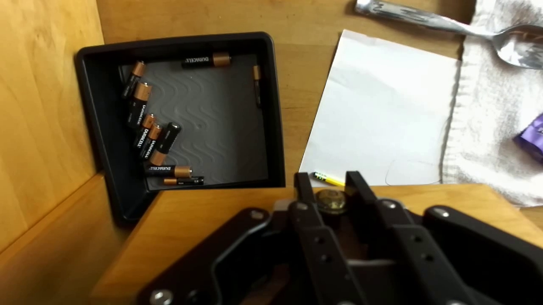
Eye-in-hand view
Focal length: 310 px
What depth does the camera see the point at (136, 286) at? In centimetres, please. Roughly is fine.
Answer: Estimated at 13 cm.
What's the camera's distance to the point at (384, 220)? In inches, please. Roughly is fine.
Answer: 5 in.
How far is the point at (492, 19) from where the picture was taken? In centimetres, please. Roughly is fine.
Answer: It's 29 cm away.
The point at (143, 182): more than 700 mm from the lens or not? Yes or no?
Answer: No
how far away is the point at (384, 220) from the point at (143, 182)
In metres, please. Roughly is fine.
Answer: Straight line: 0.29 m.
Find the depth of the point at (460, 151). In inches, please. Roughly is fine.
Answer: I'd say 14 in.
